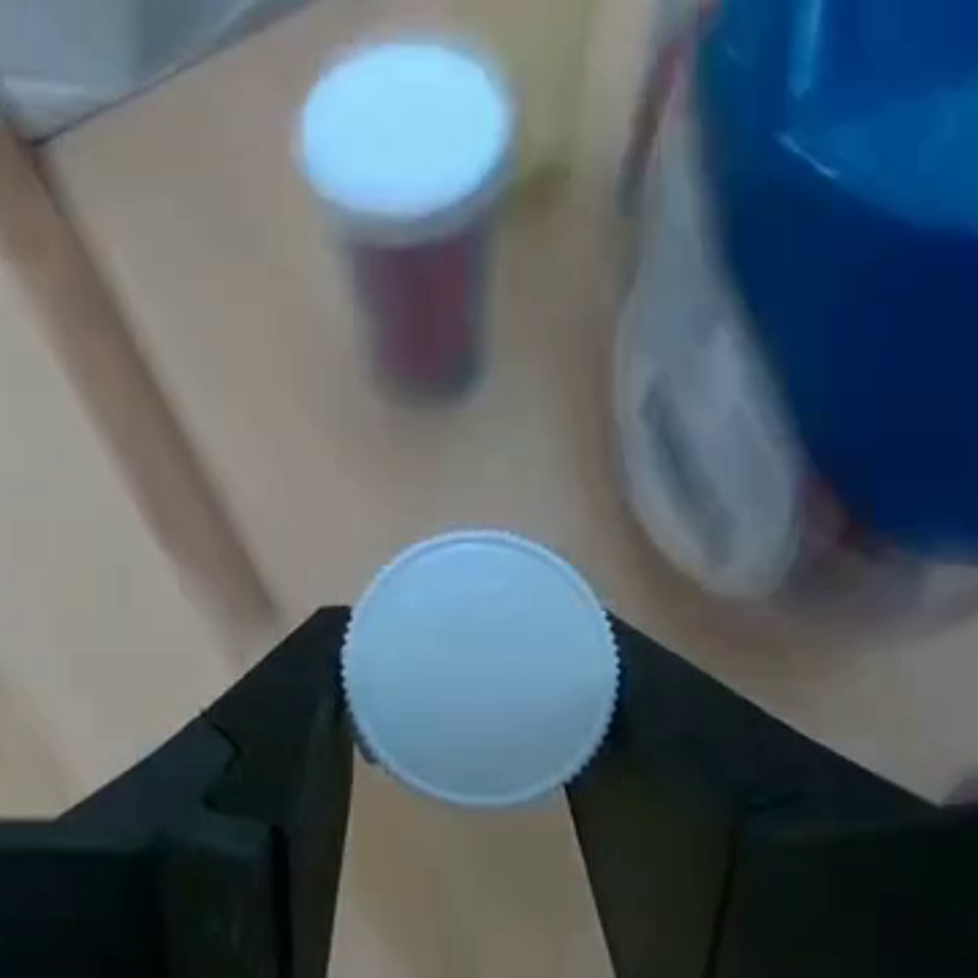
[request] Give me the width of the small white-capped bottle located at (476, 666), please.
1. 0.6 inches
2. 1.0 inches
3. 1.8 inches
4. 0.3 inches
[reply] 2
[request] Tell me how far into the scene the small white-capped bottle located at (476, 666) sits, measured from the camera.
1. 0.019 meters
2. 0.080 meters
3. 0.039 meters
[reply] 2
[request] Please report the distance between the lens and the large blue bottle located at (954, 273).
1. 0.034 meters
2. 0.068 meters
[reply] 2
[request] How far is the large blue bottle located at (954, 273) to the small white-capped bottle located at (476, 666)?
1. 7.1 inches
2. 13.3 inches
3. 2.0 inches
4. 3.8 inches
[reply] 3
